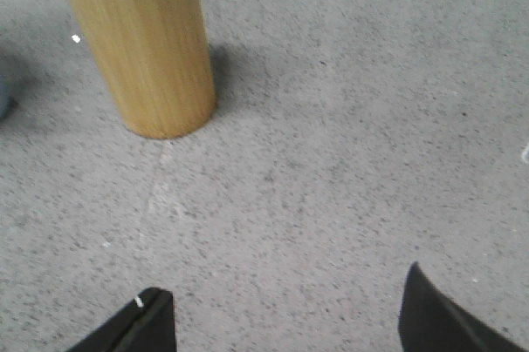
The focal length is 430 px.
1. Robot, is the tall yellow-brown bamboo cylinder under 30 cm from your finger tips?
yes
